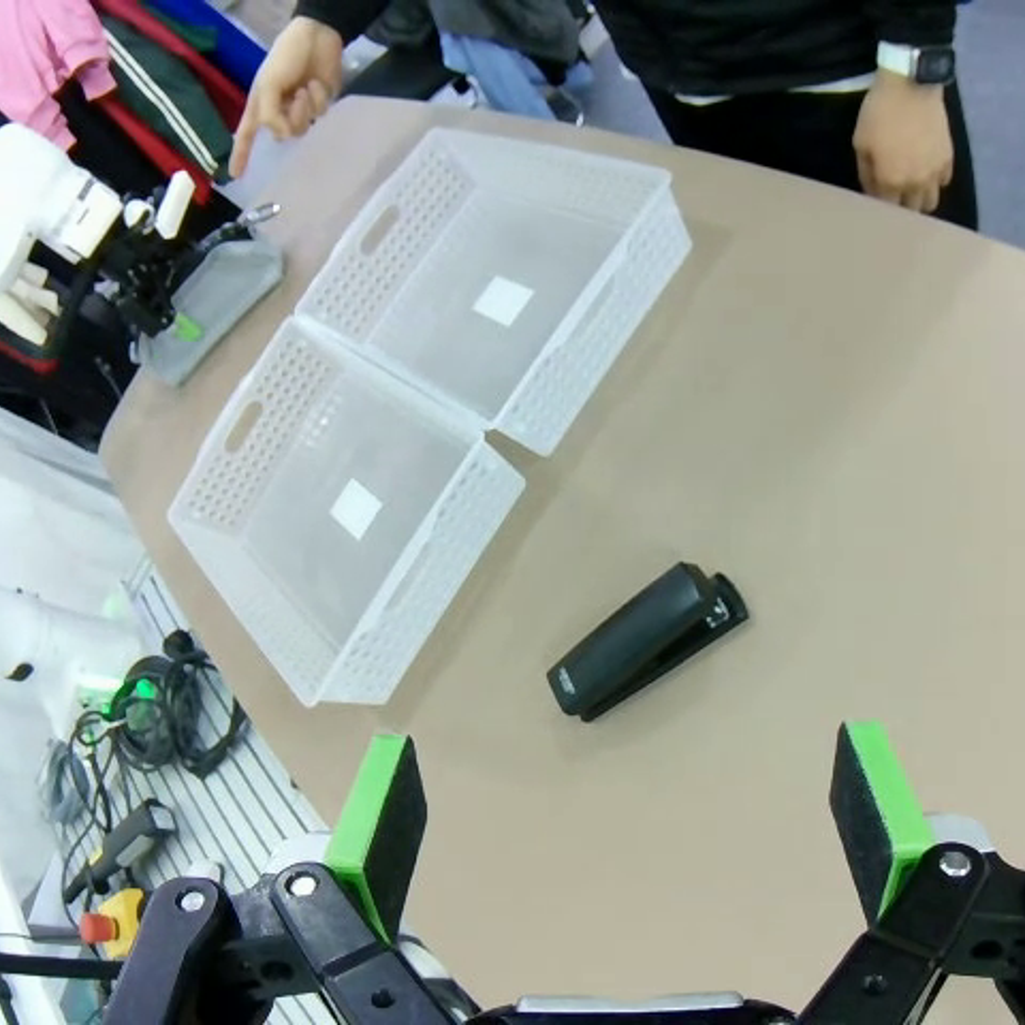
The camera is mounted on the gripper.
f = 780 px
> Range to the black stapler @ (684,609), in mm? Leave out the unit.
416
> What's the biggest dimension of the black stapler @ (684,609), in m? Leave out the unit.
0.119
